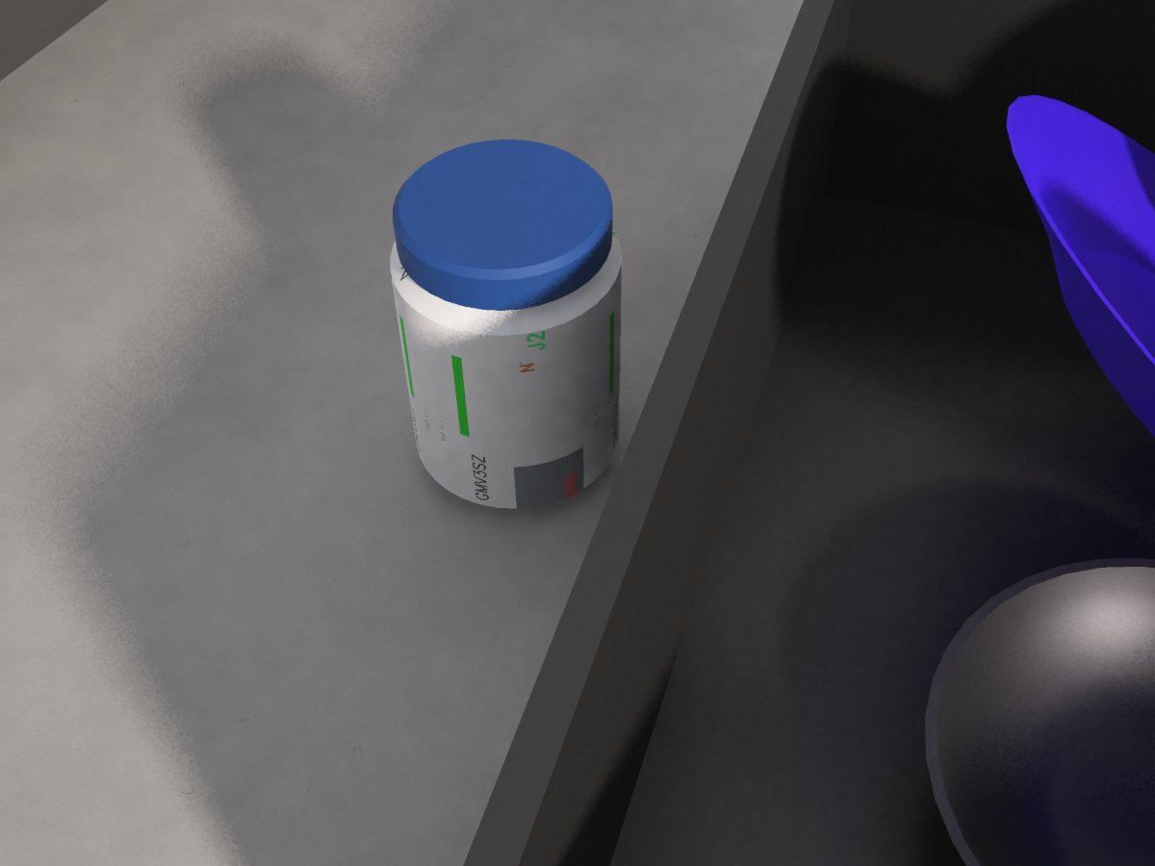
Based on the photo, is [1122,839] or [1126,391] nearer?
[1126,391]

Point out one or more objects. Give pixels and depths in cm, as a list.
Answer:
- jar (509, 320): 38.2 cm

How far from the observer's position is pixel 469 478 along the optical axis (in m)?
0.433

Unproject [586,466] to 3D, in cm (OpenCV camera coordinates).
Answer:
(0.3, 1.1, 43.7)

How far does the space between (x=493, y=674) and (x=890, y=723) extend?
0.376 feet

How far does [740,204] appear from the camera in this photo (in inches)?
14.17

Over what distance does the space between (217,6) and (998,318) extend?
0.394 meters

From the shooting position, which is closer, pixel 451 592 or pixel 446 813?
pixel 446 813

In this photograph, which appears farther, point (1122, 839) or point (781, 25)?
point (781, 25)

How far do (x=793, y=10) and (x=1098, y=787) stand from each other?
0.405m

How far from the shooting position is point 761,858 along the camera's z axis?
0.362 metres

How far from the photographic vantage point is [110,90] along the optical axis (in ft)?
1.998

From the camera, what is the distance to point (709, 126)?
1.920ft

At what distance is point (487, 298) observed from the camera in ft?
1.234

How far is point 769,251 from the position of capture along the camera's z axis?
406mm

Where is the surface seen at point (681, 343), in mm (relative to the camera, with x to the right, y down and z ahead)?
(25, -21, 325)

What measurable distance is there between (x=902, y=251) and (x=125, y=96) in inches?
13.45

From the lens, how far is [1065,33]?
0.469 metres
